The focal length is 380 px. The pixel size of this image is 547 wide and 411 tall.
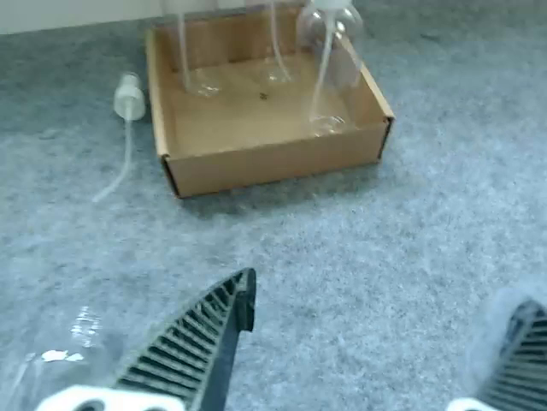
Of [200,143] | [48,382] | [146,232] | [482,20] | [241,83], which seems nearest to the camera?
[48,382]

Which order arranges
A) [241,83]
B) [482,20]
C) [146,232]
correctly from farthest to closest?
[482,20]
[241,83]
[146,232]

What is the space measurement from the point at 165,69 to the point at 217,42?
5.3 centimetres

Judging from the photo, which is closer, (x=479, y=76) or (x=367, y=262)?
(x=367, y=262)

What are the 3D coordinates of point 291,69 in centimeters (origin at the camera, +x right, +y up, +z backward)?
(0.8, 12.4, -35.1)

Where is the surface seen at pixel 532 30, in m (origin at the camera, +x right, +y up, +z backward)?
(0.251, 0.177, -0.387)

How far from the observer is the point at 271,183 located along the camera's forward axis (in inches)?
10.78

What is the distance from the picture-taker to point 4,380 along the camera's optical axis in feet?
0.652

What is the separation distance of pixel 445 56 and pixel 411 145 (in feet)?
0.404

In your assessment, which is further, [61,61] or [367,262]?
[61,61]

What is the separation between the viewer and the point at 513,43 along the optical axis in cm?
37.3

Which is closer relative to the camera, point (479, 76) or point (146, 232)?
point (146, 232)

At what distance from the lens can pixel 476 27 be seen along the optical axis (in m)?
0.390

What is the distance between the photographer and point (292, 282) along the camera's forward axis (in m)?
0.230

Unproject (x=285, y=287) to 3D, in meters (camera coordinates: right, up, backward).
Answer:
(0.002, -0.048, -0.229)

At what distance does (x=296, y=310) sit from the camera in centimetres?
22.0

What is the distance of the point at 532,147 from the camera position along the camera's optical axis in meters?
0.293

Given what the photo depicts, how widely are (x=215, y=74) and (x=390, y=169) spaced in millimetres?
178

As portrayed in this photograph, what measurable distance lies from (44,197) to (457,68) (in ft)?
1.154

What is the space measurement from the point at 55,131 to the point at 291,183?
0.638 feet

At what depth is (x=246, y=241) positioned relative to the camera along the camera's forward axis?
24.7cm

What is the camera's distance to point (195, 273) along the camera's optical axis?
0.234m

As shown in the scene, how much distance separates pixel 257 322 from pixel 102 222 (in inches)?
4.91
